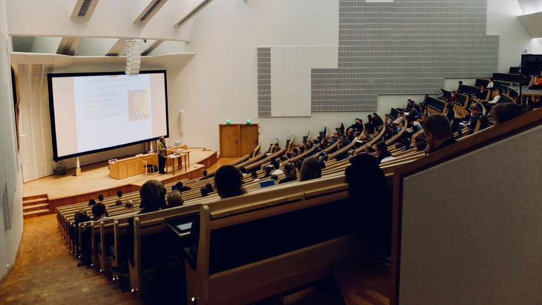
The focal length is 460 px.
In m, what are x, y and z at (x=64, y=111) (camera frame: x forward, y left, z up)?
(10.82, 4.90, 0.96)

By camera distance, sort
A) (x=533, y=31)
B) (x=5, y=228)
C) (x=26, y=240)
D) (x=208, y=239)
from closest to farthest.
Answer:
(x=208, y=239), (x=5, y=228), (x=26, y=240), (x=533, y=31)

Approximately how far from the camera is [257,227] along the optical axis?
94.8 inches

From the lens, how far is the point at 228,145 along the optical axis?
14.5 metres

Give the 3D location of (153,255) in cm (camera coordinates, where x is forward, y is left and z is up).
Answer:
(325, 83, -73)

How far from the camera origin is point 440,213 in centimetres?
152

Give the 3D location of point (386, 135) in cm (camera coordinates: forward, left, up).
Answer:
(984, -249, 36)

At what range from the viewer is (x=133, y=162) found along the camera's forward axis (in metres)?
11.4

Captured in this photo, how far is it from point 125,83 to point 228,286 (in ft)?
35.4

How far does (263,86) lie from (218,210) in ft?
40.2

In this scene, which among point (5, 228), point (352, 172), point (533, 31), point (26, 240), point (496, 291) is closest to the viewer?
point (496, 291)

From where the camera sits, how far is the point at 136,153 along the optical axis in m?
13.6

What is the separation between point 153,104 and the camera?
13.2 metres

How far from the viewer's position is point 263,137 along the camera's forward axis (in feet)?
47.6

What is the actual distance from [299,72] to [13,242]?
999 cm

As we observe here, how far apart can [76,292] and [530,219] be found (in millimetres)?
3634

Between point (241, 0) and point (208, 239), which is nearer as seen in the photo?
point (208, 239)

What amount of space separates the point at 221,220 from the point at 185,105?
496 inches

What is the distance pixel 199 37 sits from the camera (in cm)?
1405

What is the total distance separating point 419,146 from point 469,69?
37.4 feet

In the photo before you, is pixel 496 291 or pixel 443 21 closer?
pixel 496 291

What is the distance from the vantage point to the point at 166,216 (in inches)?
120
